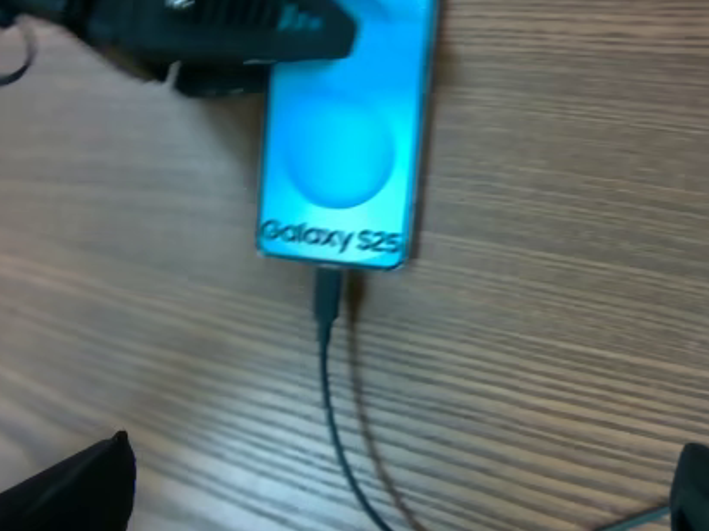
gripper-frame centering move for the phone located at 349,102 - left by 0.026 m; up by 0.033 m
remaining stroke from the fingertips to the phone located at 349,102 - 0.187 m
